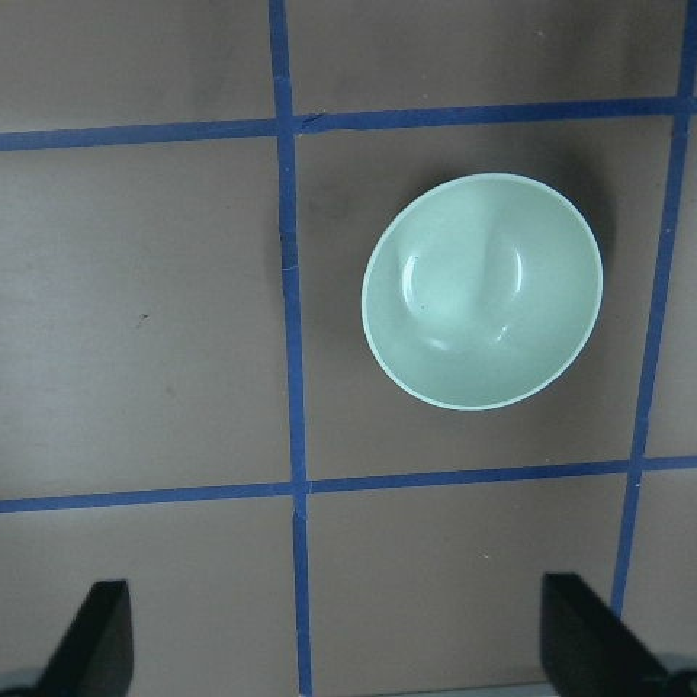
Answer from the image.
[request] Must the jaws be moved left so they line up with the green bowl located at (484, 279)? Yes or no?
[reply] No.
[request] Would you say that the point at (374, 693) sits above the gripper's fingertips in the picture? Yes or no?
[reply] No.
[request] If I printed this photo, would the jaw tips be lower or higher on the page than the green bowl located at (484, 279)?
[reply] Lower.
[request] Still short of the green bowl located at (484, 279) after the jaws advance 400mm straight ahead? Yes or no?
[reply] No.
